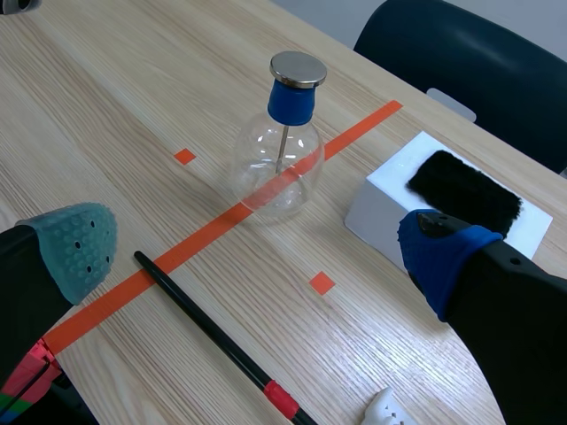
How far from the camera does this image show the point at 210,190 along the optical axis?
0.39 metres

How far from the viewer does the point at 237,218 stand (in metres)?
0.37

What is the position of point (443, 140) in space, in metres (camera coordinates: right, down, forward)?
(0.224, -0.102, 0.500)

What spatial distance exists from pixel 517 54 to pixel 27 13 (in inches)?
31.18

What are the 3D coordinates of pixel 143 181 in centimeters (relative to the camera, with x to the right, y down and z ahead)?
(-16.3, -3.2, 38.5)

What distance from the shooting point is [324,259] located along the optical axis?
0.36 metres

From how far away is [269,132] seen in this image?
31.5cm

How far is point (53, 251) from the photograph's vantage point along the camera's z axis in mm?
85

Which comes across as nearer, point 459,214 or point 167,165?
point 459,214

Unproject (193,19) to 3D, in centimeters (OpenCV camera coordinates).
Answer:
(-16.8, -33.6, 60.3)

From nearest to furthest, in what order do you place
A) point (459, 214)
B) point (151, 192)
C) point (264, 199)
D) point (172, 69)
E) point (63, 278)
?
point (63, 278)
point (459, 214)
point (264, 199)
point (151, 192)
point (172, 69)

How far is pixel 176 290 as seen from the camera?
0.31m

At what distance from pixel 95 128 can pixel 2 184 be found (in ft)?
0.38

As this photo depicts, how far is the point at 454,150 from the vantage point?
491 mm

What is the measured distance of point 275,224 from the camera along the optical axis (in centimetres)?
37.6

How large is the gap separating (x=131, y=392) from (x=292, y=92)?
268mm

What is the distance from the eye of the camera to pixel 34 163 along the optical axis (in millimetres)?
379

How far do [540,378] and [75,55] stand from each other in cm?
62.2

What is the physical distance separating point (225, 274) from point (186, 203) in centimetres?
9.6

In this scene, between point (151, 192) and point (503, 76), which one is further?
point (503, 76)

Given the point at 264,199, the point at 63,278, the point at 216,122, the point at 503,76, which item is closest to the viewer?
the point at 63,278

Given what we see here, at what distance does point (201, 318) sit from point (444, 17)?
640 mm

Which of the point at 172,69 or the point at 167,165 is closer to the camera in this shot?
the point at 167,165
